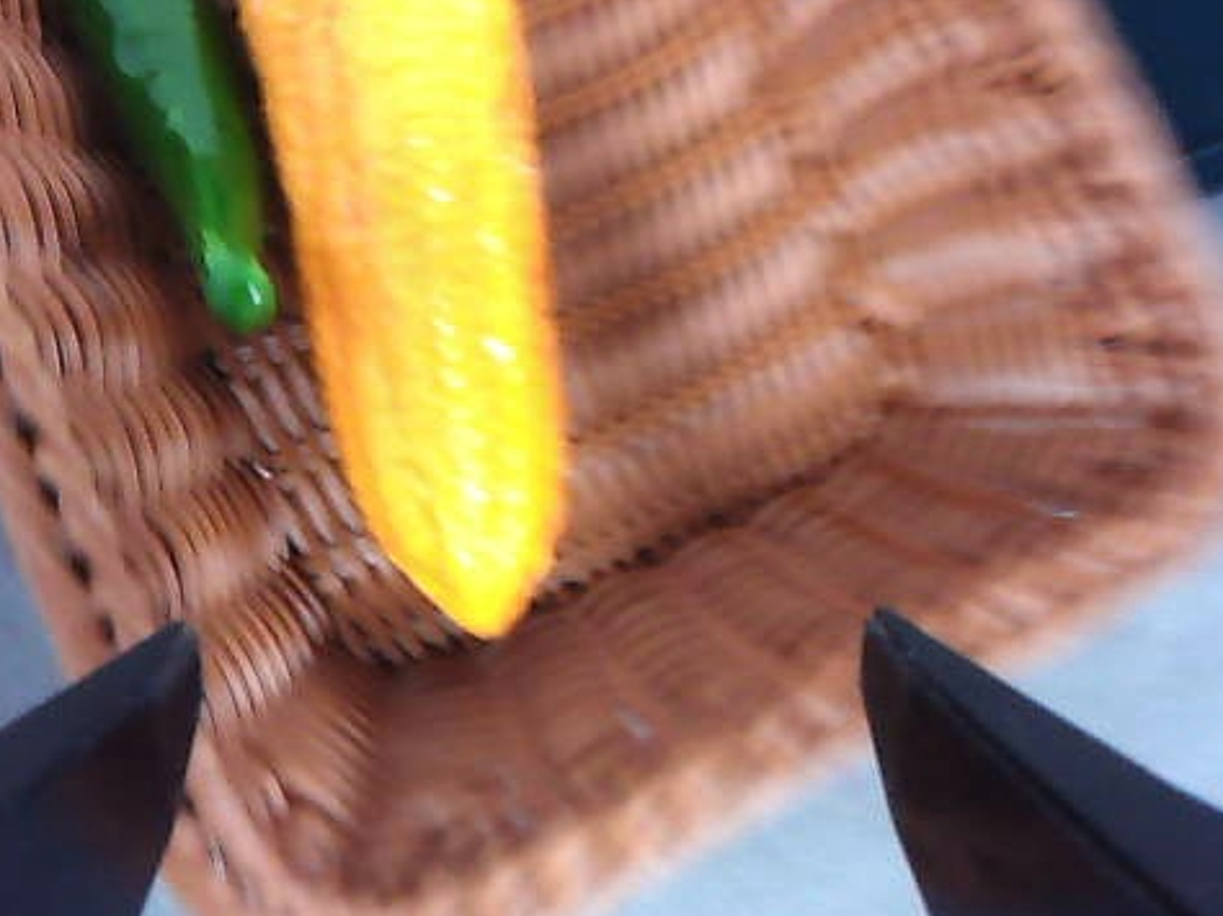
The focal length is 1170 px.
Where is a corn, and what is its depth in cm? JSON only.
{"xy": [380, 24], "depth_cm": 19.4}
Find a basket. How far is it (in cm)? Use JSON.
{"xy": [904, 328], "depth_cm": 24.5}
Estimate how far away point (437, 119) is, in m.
0.19
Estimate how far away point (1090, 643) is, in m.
0.26
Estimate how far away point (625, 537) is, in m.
0.23
